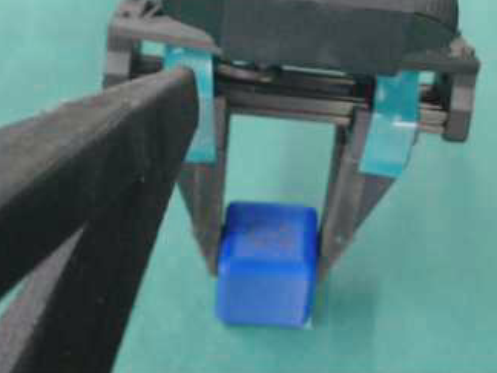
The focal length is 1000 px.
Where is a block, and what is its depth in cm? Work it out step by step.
Location: (269, 264)
Endpoints: (265, 325), (270, 203)
Apparent size = √((270 - 265)² + (325 - 203)²) = 122 px
Real size ≈ 5.5 cm
Depth = focal length · real size / apparent size = 1000 · 5.5 / 122 = 45.1 cm
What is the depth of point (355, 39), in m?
0.286
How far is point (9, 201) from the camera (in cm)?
8.9
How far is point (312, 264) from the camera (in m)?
0.416
